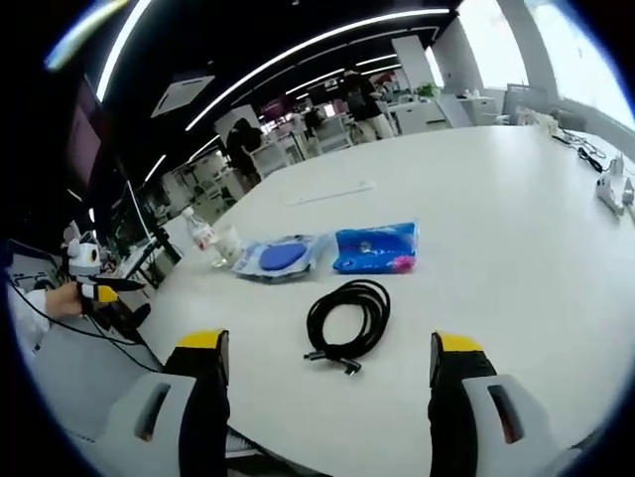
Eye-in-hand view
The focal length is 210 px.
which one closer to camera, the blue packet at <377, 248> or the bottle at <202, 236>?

blue packet

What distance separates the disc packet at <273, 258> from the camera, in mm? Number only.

415

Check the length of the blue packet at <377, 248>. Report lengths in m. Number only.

0.126

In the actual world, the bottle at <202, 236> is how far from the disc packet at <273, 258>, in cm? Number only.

21.5

